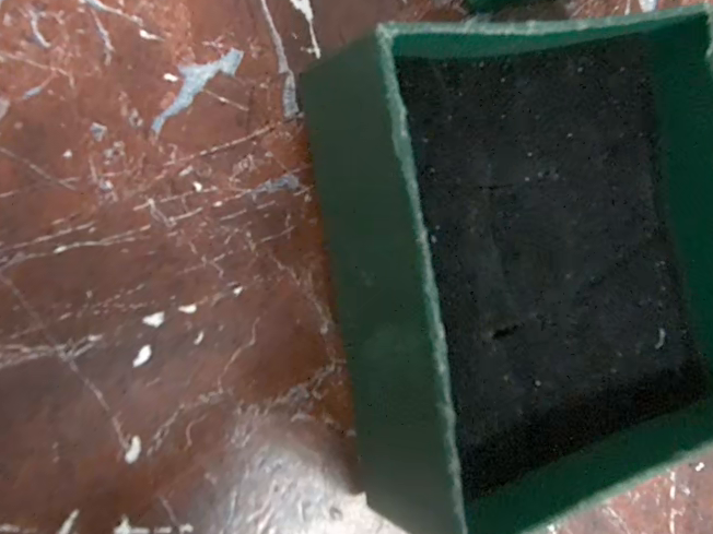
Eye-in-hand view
Q1. Along the viewing direction, how far away is the spot at (114, 319)? (Unit: m) No need to be exact.
A1. 0.13

Q2. Say the depth of the spot at (699, 234). (Unit: m) No need to be exact.
A2. 0.16

Q3. Distance from camera to the foam-lined box at (350, 256): does it exceed 0.3 m?
A3. no

Q4. More than 0.3 m between the camera and the spot at (619, 300)?
A4. no

